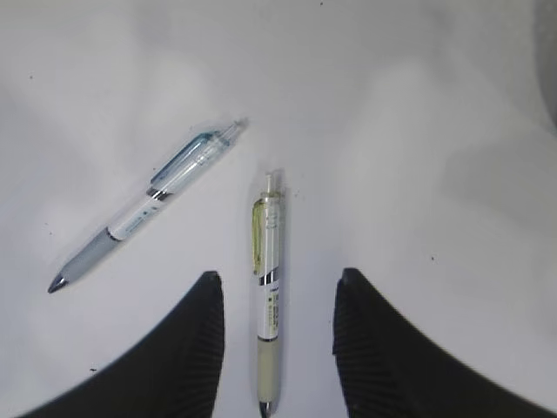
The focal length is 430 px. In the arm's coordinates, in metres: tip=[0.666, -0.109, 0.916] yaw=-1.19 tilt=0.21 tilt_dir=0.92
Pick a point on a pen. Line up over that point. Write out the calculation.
Pen: at (204, 150)
Going straight down, the gripper lands at: (295, 186)
Gap right in the image ≈ -0.049 m
Gap up in the image ≈ 0.020 m
Image right, in the arm's axes = (cos(yaw), sin(yaw)) = (cos(-1.19), sin(-1.19)) = (0.372, -0.928)
Image up, in the arm's axes = (-sin(yaw), cos(yaw)) = (0.928, 0.372)
Move = gap right * image right + gap up * image up = -0.049 * (0.372, -0.928) + 0.020 * (0.928, 0.372) = (0.000, 0.053) m
New position = tip + move = (0.666, -0.109) + (0.000, 0.053) = (0.666, -0.056) m
Distance to move = sqrt(0.000^2 + 0.053^2) = 0.053 m
Lined up already (within 0.02 m)? 0.053 >= 0.02, so no
